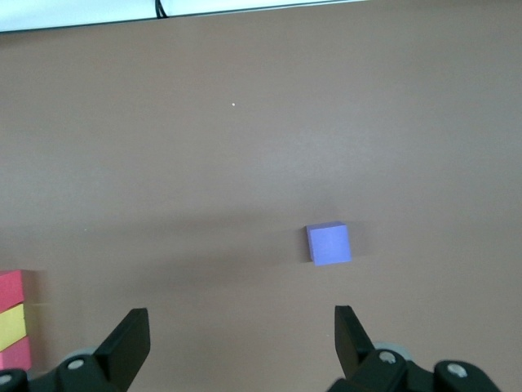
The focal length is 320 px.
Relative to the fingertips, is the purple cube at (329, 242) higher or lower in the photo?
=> higher
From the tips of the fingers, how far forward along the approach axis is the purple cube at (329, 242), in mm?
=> 343 millimetres
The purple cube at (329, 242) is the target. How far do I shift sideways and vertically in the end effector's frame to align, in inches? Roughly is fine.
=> right: 5 inches, then down: 2 inches
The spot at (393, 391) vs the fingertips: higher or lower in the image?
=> lower
